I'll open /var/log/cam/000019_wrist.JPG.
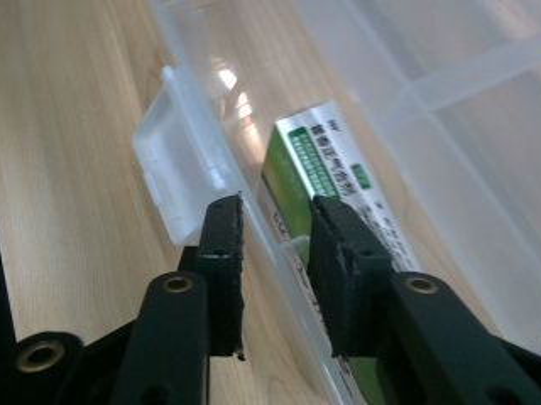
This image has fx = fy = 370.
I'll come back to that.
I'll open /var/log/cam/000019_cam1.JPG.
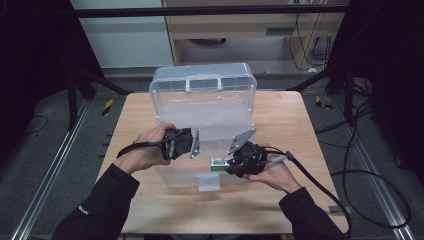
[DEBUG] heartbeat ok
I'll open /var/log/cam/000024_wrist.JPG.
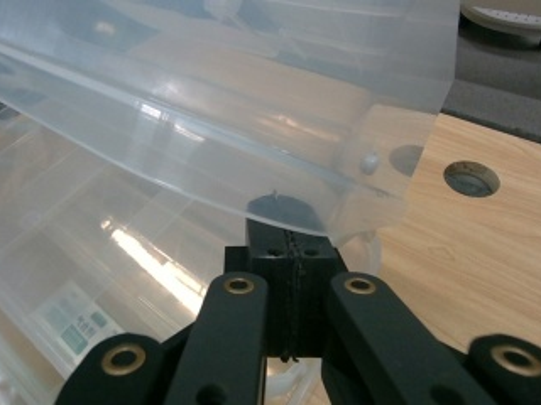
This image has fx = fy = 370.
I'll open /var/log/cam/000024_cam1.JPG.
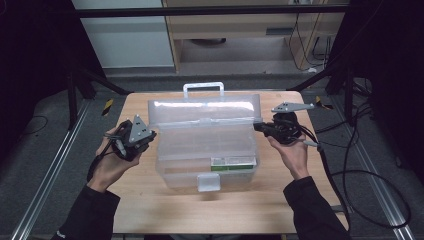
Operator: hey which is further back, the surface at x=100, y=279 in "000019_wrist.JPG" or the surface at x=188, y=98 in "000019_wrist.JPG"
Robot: That's the surface at x=100, y=279 in "000019_wrist.JPG".
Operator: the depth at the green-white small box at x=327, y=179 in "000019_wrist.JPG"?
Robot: 15.5 cm or so.
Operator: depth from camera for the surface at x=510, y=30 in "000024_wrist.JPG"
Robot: About 157.9 cm from the camera.
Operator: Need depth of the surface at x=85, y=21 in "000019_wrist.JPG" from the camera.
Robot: The depth is 28.5 cm.
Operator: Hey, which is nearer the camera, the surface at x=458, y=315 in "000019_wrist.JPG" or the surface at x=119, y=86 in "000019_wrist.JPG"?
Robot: It's the surface at x=458, y=315 in "000019_wrist.JPG".
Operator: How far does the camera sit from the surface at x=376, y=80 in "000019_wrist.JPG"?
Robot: It's 28.5 cm away.
